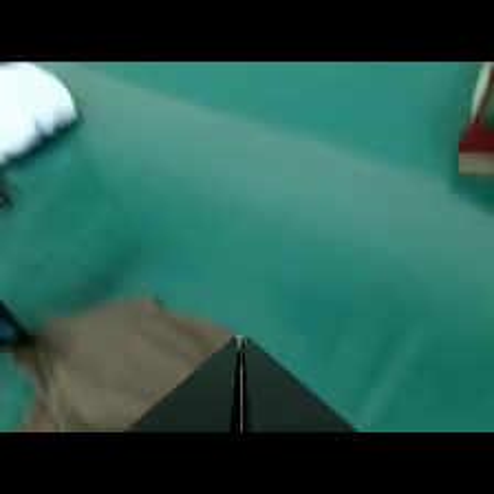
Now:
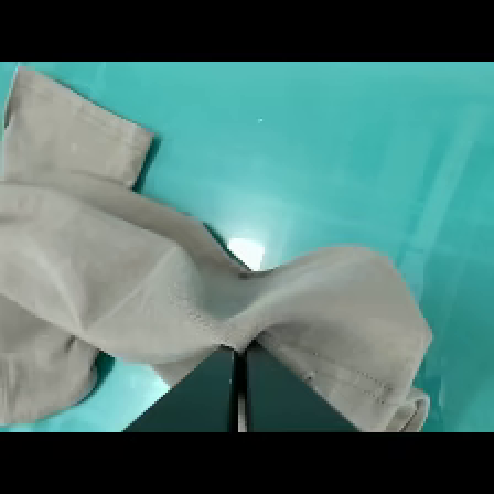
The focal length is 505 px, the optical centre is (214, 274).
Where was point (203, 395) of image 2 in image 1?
on the gripper
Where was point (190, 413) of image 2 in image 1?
on the gripper
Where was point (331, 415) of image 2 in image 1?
on the gripper
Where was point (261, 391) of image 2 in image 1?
on the gripper
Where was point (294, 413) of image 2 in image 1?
on the gripper
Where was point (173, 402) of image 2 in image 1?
on the gripper
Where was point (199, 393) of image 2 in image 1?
on the gripper
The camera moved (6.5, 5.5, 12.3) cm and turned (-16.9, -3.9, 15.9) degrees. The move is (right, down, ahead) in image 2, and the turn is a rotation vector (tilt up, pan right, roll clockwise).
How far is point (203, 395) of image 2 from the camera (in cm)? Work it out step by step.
In image 1: it moves with the camera, so can't triangulate
Estimated depth ≈ 12.2 cm
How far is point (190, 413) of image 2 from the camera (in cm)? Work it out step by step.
In image 1: it moves with the camera, so can't triangulate
Estimated depth ≈ 11.2 cm
